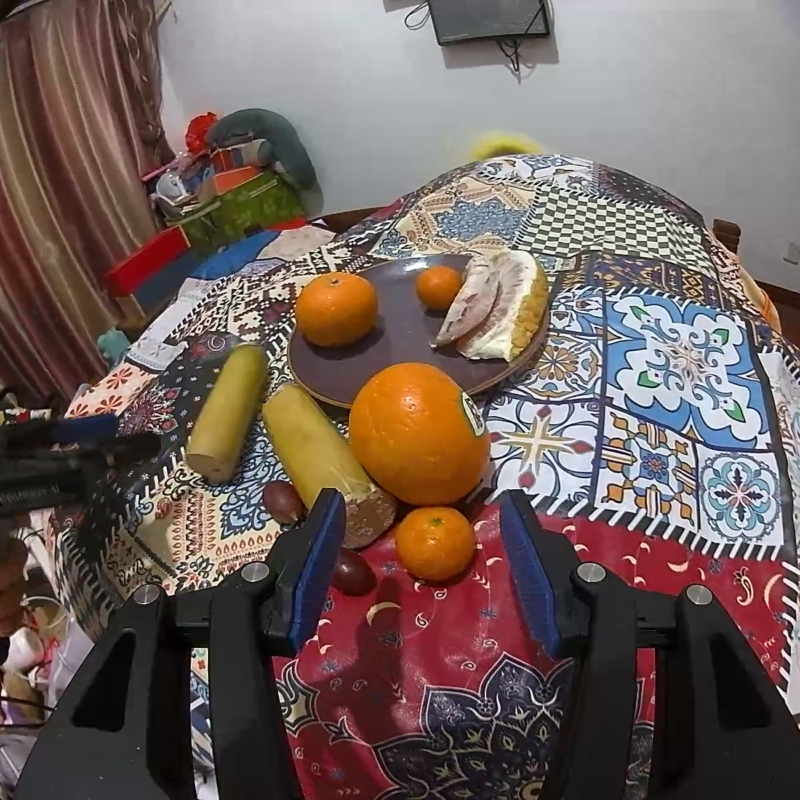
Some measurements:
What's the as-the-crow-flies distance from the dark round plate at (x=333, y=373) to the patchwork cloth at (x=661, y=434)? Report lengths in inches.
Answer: About 8.6in.
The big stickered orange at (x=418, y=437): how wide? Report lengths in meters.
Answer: About 0.065m.
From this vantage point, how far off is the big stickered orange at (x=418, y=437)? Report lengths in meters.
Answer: About 0.148m.
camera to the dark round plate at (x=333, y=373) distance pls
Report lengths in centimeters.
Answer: About 26.3cm.
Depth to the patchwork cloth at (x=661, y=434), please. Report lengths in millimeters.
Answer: About 188mm.
